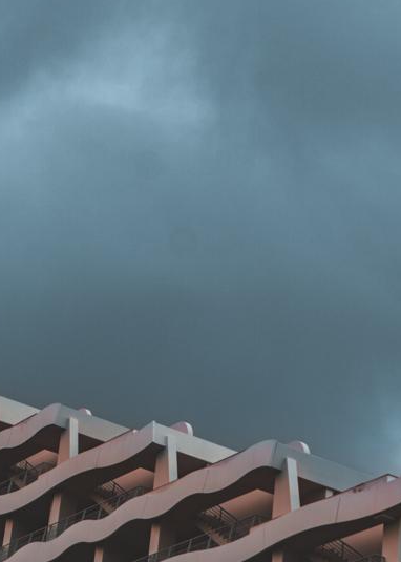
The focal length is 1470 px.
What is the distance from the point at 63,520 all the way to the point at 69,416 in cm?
482

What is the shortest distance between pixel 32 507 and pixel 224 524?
1143 centimetres

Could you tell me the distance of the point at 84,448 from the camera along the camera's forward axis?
6585cm

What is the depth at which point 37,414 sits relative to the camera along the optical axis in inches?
2589

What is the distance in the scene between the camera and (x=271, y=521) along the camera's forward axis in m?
51.6

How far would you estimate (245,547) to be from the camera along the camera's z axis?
52155 millimetres

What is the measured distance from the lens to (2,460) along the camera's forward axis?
6745cm

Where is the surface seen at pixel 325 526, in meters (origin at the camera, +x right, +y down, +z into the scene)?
(4.20, 8.22, 49.25)

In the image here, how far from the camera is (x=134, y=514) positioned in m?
57.5

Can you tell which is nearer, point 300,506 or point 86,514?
point 300,506

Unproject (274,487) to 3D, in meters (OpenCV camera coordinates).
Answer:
(2.73, 7.62, 54.19)

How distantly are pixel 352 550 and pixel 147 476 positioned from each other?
45.1 ft

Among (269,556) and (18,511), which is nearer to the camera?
(269,556)

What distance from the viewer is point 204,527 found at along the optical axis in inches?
2242

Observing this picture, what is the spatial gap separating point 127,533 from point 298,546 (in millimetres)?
9884

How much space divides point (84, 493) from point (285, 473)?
12730mm

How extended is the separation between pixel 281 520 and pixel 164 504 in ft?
22.9

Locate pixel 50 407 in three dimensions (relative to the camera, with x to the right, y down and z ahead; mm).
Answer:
(-6623, 5583, 64958)

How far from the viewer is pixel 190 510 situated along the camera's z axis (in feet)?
185

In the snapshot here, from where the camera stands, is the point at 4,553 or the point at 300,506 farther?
the point at 4,553

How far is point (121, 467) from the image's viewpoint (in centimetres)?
6060
